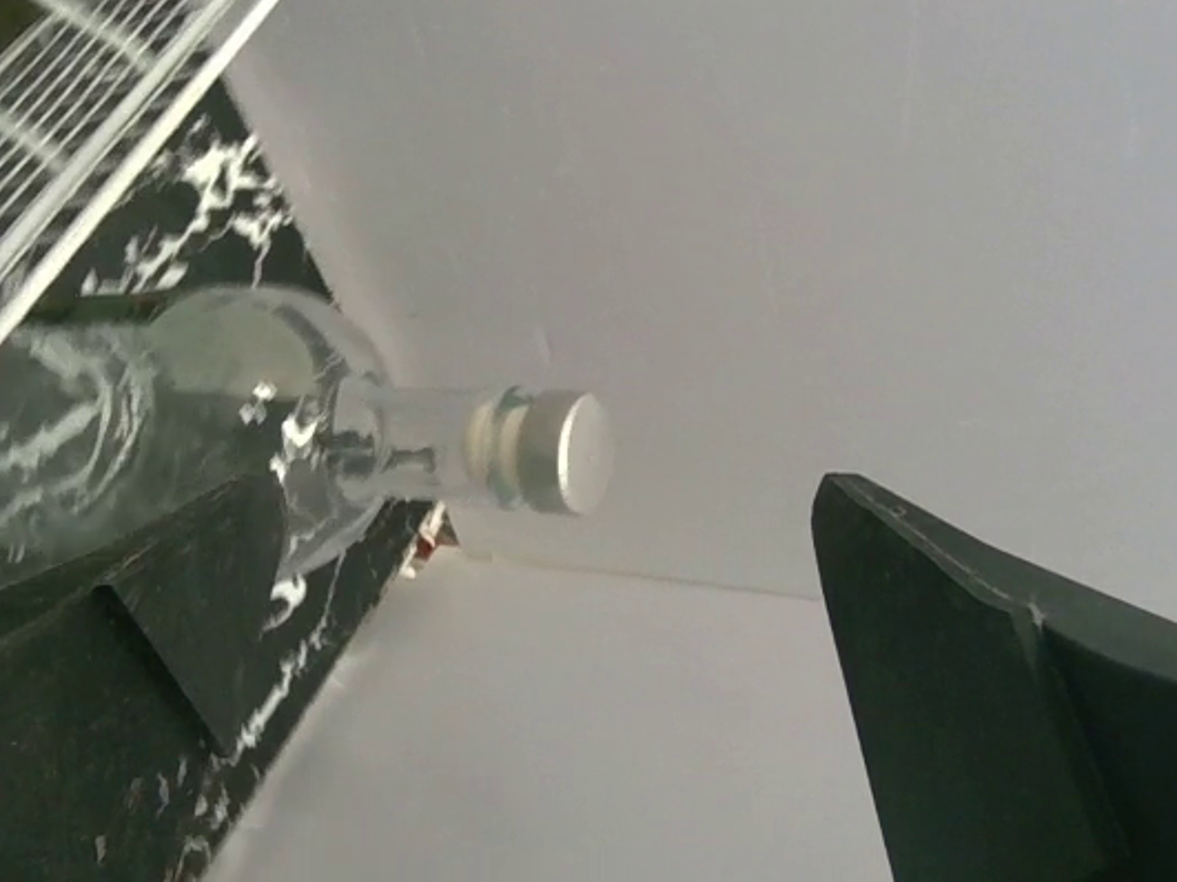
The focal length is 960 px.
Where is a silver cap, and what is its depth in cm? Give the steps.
Position in the image: (566, 439)
Opposite edges: (564, 391), (564, 513)
Apparent size = 513 - 391 = 122 px
Real size ≈ 3.1 cm
Distance = focal length · real size / apparent size = 960 · 3.1 / 122 = 24.4 cm
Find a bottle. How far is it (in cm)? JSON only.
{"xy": [174, 393], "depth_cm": 28.1}
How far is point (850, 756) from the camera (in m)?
0.455
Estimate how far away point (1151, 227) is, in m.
0.356
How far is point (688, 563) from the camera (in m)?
0.562
